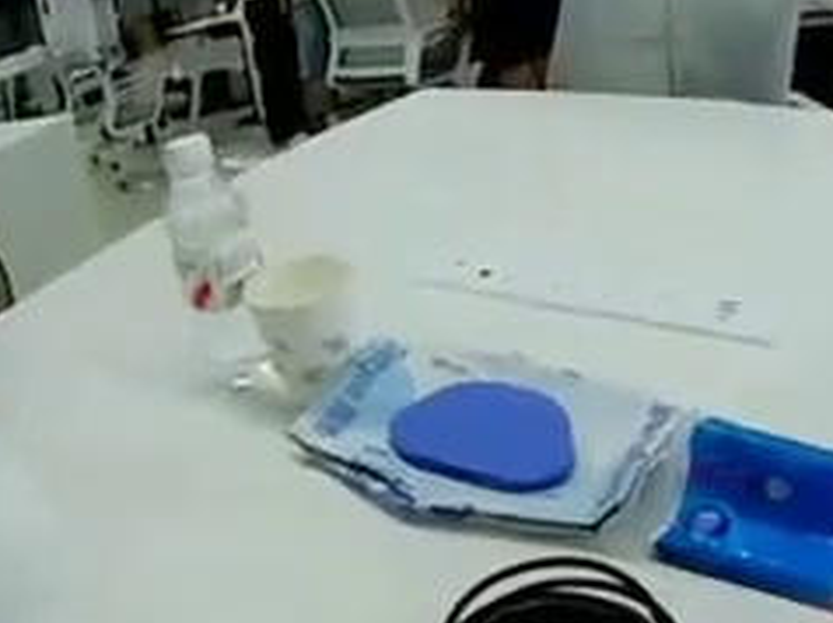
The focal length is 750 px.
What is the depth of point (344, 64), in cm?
286.8
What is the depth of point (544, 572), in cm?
35.1
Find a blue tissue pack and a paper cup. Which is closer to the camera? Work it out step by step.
Blue tissue pack: at (785, 516), depth ≈ 33.7 cm
Paper cup: at (302, 295), depth ≈ 47.5 cm
Comparison: 33.7 < 47.5
Answer: blue tissue pack
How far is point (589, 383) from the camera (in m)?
0.464
